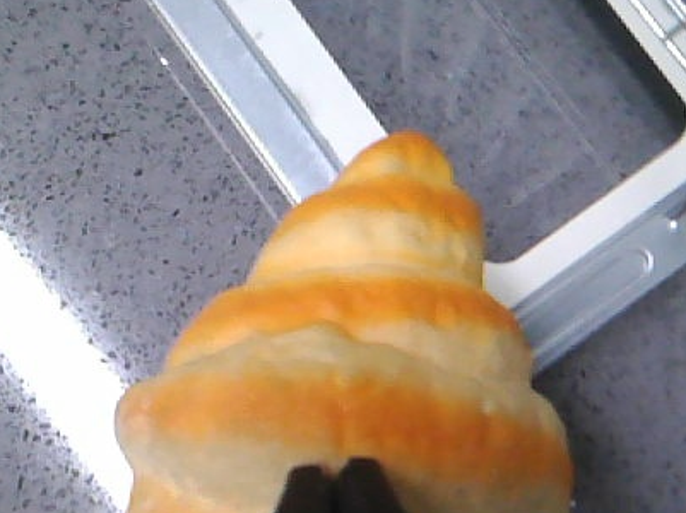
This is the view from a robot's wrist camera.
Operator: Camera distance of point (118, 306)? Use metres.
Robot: It's about 0.299 m away.
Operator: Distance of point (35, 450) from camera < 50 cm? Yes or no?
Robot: yes
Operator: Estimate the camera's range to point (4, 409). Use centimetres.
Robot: About 29.0 cm.
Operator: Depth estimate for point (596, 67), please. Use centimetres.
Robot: The depth is 32.6 cm.
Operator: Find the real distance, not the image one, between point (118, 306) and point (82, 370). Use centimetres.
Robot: My estimate is 2.5 cm.
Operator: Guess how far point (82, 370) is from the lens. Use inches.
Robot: I'd say 11.6 in.
